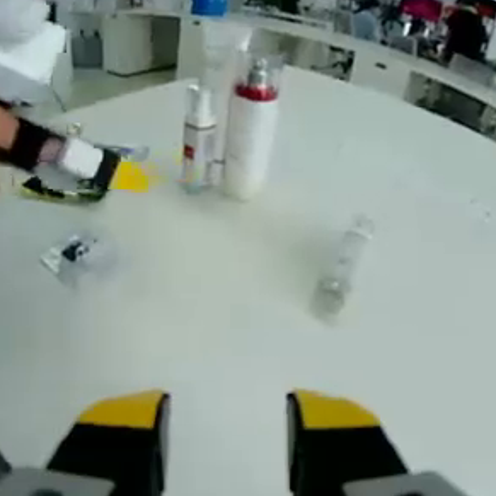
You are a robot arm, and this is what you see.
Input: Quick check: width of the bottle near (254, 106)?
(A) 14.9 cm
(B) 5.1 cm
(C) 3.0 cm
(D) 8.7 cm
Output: B
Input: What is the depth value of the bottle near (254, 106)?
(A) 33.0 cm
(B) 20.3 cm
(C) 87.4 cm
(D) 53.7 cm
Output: A
